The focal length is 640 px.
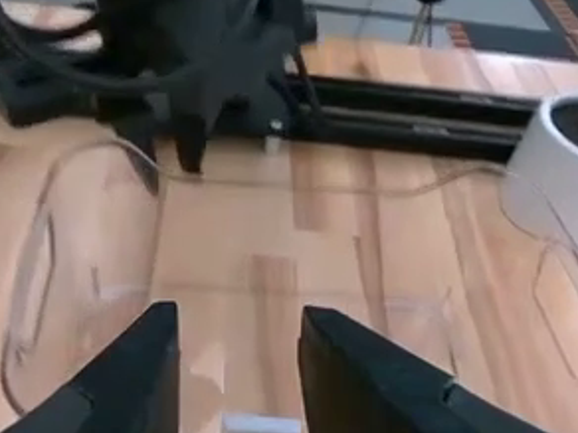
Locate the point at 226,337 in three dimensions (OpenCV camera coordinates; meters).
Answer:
(-0.038, 0.072, 0.380)

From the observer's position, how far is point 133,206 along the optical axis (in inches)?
17.40

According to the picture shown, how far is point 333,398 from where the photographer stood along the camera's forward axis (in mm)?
90

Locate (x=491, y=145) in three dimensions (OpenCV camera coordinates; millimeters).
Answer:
(159, -57, 547)

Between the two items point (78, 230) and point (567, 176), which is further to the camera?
point (567, 176)

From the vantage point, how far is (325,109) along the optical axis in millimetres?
555

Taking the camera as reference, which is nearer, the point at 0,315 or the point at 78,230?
the point at 0,315

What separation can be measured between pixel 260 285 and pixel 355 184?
13.2cm

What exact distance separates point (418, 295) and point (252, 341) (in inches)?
4.68

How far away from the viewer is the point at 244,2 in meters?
0.293

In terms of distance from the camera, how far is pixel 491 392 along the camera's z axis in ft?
1.288

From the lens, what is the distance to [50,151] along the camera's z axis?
0.468 m

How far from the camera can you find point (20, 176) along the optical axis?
443 mm

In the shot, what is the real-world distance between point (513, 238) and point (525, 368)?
11.5 cm

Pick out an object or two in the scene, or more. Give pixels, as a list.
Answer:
- clear basket (248, 331)

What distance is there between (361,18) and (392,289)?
2161mm

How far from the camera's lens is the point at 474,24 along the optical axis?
2626mm

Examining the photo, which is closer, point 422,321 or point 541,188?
point 422,321
